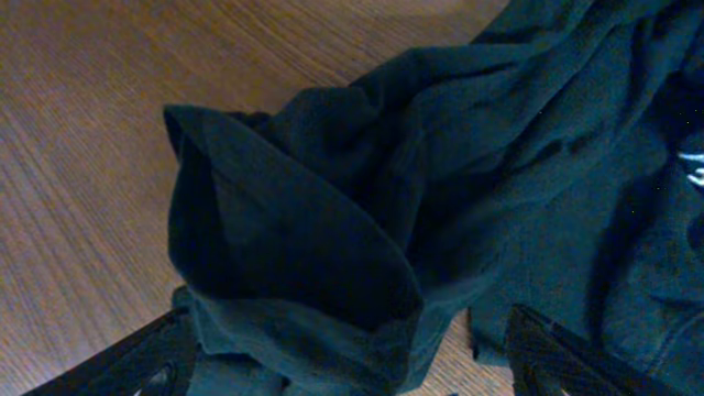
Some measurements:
The side of the gripper that the white logo at <685, 157> is on is the right.
The side of the gripper that the black cloth at <473, 182> is on is the right.
In the gripper's forward direction, the gap from the tips to the black cloth at <473, 182> measures 7.3 centimetres.
In my own camera frame, to point at the white logo at <685, 157> I have to go up.
